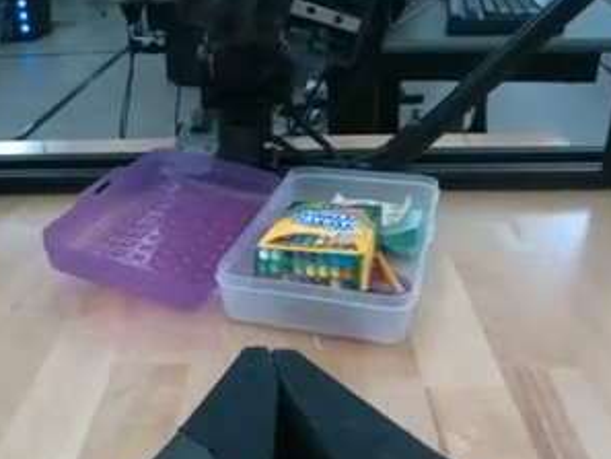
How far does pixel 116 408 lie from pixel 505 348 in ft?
0.796

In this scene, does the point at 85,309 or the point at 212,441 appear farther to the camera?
the point at 85,309

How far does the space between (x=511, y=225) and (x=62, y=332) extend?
0.384 metres

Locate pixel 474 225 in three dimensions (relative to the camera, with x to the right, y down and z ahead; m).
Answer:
(0.141, -0.003, 0.597)

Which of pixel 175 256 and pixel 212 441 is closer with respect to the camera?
pixel 212 441

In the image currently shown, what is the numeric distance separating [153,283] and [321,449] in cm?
40.3

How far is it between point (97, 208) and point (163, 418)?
217mm

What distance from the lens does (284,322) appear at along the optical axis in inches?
17.36

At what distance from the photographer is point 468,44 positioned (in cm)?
99.1

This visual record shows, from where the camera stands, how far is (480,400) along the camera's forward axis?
0.387m

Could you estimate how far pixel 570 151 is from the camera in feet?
2.343

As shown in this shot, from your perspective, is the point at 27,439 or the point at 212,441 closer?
the point at 212,441

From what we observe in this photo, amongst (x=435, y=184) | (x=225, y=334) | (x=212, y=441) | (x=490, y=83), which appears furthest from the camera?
(x=490, y=83)

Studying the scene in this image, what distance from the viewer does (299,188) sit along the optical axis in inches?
24.30

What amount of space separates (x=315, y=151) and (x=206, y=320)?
0.955 ft

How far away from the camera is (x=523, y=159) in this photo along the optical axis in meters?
0.706

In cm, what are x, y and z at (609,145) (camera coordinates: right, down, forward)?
(27.8, -7.7, 66.4)

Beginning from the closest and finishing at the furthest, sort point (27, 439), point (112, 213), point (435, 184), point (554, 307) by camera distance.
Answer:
point (27, 439)
point (554, 307)
point (112, 213)
point (435, 184)

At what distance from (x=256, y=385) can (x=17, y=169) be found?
67.6 centimetres

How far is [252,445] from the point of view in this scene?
0.071 metres

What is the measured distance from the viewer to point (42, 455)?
1.097ft

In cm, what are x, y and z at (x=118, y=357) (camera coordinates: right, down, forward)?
(-12.1, 8.2, 41.5)

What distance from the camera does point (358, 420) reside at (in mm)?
79
